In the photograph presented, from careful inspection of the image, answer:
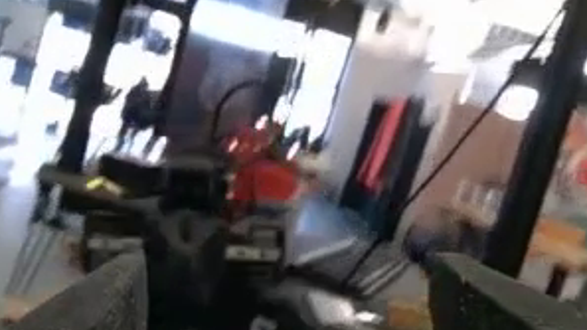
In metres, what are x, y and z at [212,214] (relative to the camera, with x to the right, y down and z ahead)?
(-0.079, 0.047, 0.605)

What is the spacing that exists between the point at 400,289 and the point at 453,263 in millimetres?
1255

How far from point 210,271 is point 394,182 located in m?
5.694

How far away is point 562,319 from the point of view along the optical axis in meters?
0.084

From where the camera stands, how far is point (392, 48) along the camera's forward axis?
230.79 inches

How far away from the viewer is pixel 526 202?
785mm

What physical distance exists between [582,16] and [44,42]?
5.228 meters

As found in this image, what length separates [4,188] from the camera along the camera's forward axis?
4.504 meters

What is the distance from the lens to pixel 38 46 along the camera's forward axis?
5277 mm

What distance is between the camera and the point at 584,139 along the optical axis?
13.049 ft

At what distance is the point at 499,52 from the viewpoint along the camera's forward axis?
5866 millimetres

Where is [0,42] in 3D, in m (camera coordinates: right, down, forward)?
(-2.475, -1.036, 5.210)

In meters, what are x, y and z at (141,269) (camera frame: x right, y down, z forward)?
(-0.025, 0.017, 0.102)

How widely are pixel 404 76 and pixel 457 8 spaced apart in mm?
741

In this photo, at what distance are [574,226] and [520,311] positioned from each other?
2.969m

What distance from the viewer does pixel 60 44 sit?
208.94 inches

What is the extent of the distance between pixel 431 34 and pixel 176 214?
5.594 m

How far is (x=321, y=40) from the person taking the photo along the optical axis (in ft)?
18.775
